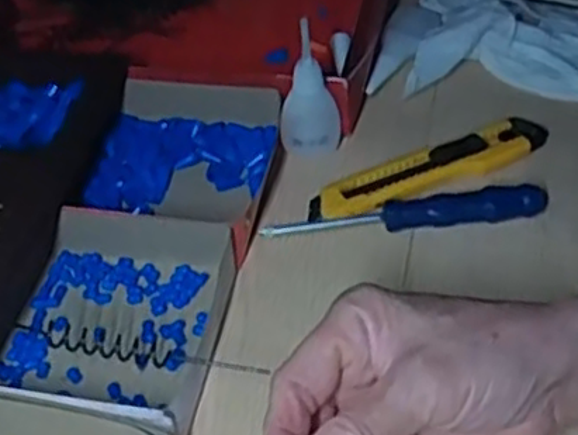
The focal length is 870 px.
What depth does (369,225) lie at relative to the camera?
486 mm

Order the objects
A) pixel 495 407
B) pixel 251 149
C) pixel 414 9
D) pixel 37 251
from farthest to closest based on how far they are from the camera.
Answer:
pixel 414 9 → pixel 251 149 → pixel 37 251 → pixel 495 407

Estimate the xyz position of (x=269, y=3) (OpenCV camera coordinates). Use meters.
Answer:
(-0.014, -0.156, 0.632)

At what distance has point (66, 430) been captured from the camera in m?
0.404

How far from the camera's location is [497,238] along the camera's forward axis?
0.490 m

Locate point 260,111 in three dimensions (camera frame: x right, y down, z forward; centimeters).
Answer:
(-1.7, -6.5, 53.7)

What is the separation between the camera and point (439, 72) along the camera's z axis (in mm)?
563

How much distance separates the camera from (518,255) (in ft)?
1.596

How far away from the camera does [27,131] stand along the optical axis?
0.517 metres

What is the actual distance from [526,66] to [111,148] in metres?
0.274

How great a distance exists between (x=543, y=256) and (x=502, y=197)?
42mm

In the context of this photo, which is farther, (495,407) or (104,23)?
(104,23)

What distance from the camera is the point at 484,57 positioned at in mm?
578

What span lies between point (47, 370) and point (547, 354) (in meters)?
0.244

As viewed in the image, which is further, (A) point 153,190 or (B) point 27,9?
(B) point 27,9

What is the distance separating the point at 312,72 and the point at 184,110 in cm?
9.8

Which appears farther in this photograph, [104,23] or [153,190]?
[104,23]

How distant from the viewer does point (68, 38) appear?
62.9 cm

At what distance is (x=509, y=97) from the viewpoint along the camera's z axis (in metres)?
0.564

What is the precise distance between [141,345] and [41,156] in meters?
0.133

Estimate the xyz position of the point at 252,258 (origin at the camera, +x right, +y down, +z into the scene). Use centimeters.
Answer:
(-2.0, 2.2, 47.6)

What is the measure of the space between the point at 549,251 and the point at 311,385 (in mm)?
205

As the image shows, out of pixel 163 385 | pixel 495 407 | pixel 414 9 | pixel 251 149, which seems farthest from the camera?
pixel 414 9
